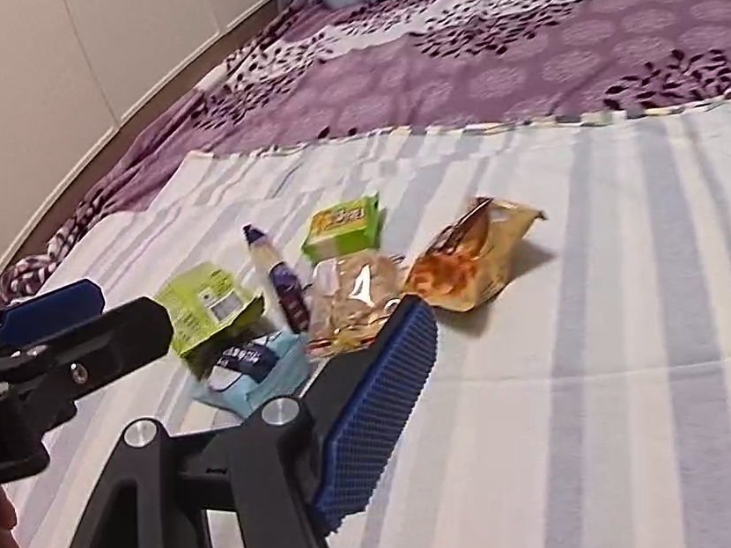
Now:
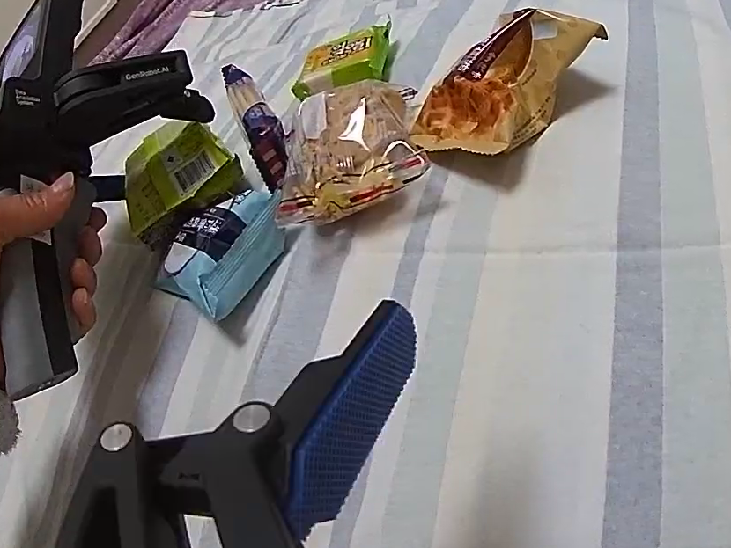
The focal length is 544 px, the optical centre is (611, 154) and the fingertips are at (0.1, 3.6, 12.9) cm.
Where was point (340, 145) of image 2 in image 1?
[350, 302]
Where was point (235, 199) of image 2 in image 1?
[268, 337]
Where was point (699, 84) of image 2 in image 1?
[619, 248]
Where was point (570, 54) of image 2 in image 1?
[519, 233]
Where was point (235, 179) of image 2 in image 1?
[259, 314]
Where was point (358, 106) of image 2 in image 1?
[362, 272]
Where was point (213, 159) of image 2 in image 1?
[242, 298]
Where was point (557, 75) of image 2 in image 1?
[510, 248]
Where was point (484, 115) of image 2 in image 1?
[456, 281]
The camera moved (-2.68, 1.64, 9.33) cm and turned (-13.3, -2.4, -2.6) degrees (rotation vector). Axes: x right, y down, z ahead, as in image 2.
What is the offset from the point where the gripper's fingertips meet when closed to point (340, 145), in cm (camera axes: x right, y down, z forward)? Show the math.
Same point in image 1: (350, 302)
Lens distortion: too large to triangulate
Depth by eye ≈ 23.3 cm
Right of the camera ≈ -12.8 cm
Down from the camera ≈ -0.4 cm
From the fingertips = (right, down, depth) − fingertips = (-12.8, -0.4, 23.3) − (0.1, 3.6, 12.9) = (-12.9, -4.0, 10.4) cm
Would closing now pinch that exact spot? no
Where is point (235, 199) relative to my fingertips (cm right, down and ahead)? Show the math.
Same point in image 1: (268, 337)
Lens distortion: too large to triangulate
Depth by eye ≈ 22.6 cm
Right of the camera ≈ -19.0 cm
Down from the camera ≈ 2.3 cm
From the fingertips = (right, down, depth) − fingertips = (-19.0, 2.3, 22.6) − (0.1, 3.6, 12.9) = (-19.1, -1.3, 9.7) cm
Would closing now pinch that exact spot? no
